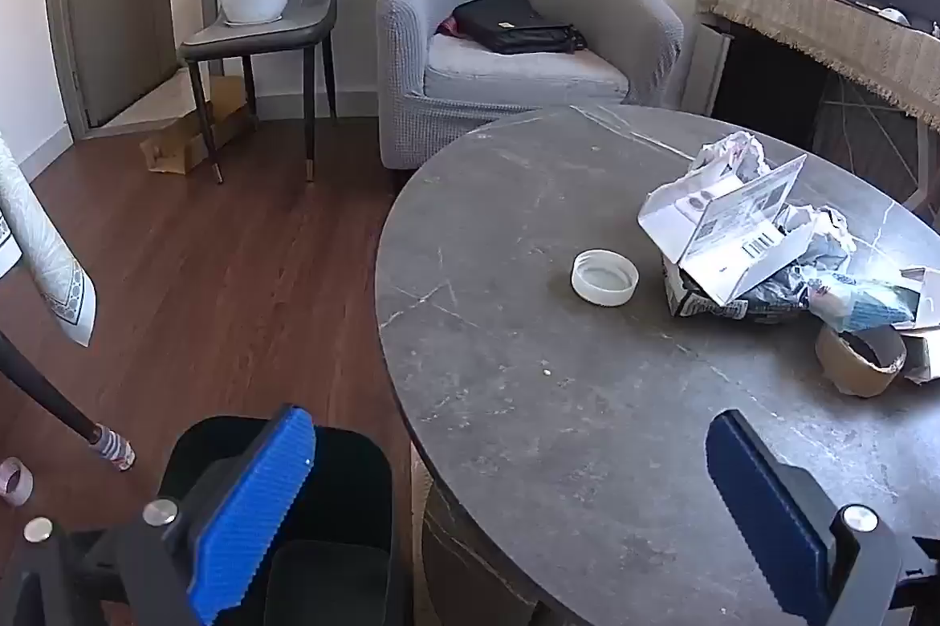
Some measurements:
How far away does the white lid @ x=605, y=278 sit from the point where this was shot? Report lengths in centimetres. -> Roughly 23.7 cm from the viewpoint.
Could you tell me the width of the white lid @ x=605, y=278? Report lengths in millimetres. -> Maybe 33 mm.
